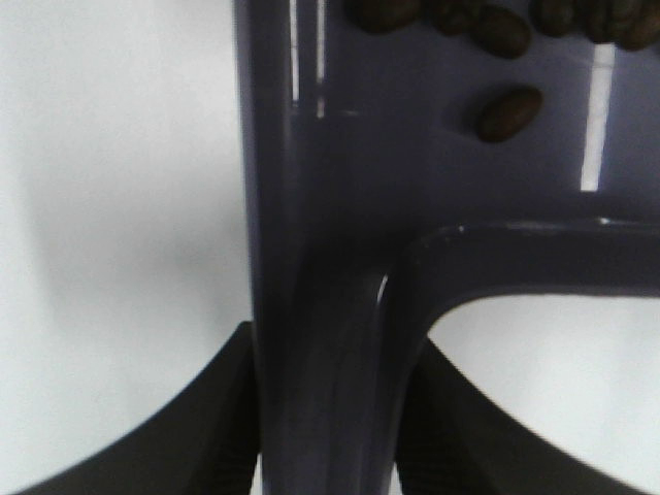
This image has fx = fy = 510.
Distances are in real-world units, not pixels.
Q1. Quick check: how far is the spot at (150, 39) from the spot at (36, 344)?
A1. 3.5 inches

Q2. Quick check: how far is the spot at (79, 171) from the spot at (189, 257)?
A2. 1.3 inches

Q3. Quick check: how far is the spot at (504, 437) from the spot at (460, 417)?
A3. 0.3 inches

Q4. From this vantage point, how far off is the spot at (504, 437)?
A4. 2.9 inches

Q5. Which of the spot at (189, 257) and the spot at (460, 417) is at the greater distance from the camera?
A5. the spot at (189, 257)

